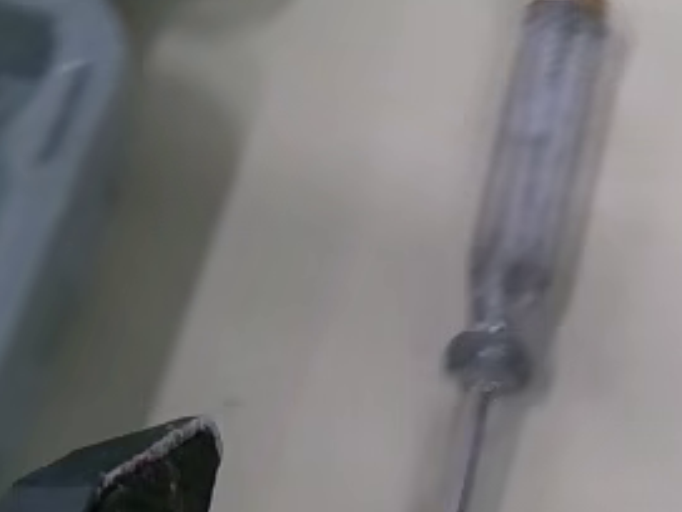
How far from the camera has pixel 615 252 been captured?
0.501 ft

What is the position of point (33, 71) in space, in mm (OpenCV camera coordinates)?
(-45, -27, 155)

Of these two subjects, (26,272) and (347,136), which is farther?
(347,136)

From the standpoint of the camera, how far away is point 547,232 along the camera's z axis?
0.505ft

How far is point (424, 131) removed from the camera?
0.529 feet

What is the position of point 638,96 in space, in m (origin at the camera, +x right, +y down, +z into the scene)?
(0.049, -0.027, 0.163)

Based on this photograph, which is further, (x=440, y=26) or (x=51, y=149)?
(x=440, y=26)

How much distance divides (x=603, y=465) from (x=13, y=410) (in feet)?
0.27

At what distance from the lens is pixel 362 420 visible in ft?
0.47

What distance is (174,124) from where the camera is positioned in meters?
0.16

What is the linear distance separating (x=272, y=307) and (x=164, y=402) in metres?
0.02

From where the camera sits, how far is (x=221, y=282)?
0.496 feet

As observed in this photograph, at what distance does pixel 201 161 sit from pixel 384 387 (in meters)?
0.05

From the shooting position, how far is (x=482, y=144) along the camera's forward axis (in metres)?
0.16

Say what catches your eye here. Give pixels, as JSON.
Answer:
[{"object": "clear-handled screwdriver", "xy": [525, 217]}]

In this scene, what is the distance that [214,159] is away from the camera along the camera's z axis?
6.25 inches
